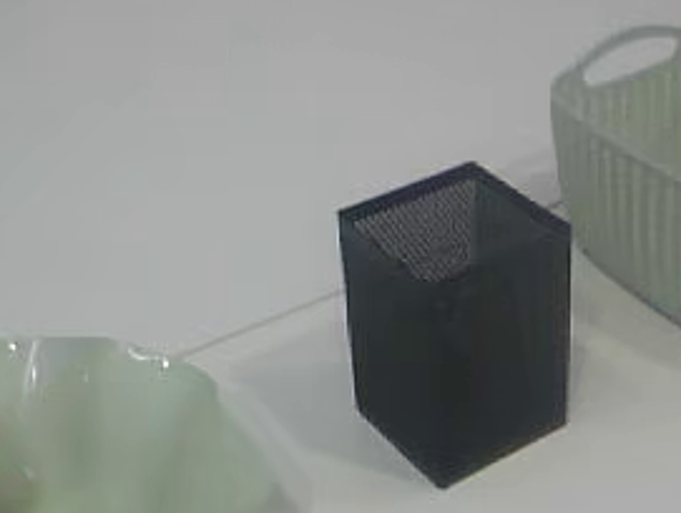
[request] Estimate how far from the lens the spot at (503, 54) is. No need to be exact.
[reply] Close to 0.90 m.
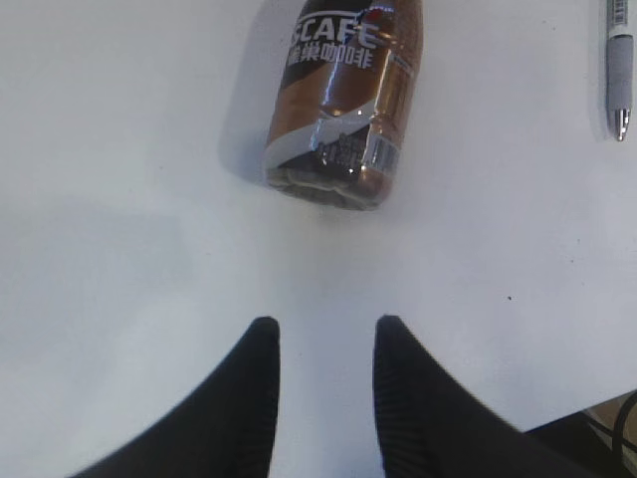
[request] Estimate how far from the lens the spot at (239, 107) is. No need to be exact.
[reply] Close to 0.24 m.
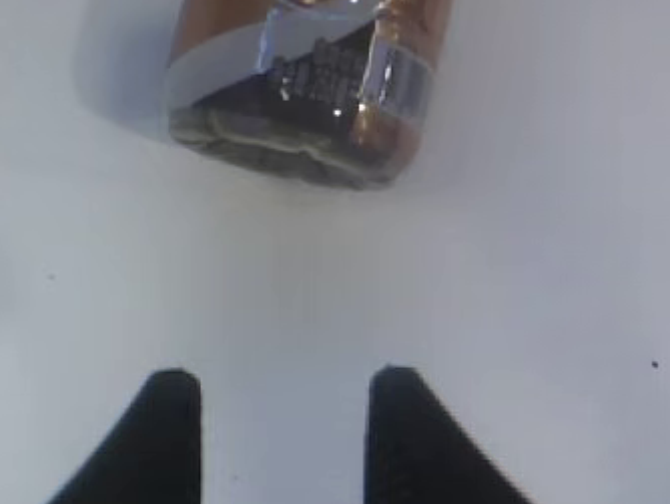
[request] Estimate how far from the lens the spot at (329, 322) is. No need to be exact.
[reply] Close to 0.25 m.
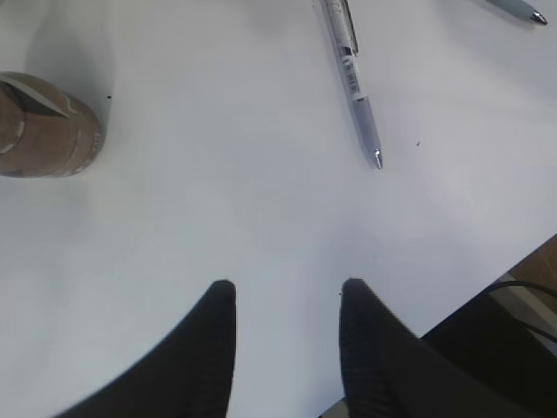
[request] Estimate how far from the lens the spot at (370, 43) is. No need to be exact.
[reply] Close to 0.34 m.
